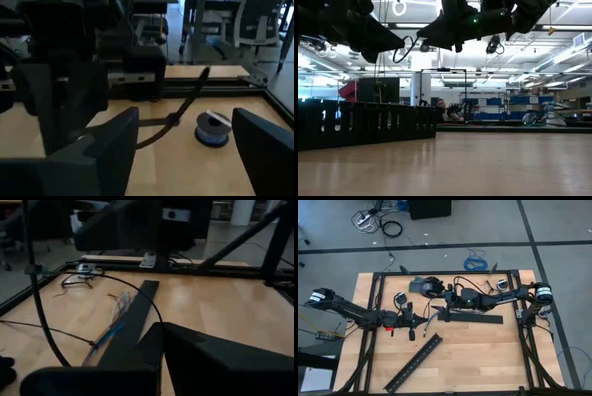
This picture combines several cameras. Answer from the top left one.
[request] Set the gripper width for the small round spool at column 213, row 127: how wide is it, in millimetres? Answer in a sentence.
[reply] Edge to edge, the small round spool at column 213, row 127 spans 67 mm.
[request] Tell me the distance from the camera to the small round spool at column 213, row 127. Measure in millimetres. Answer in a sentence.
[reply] The camera sees the small round spool at column 213, row 127 at a depth of 387 mm.
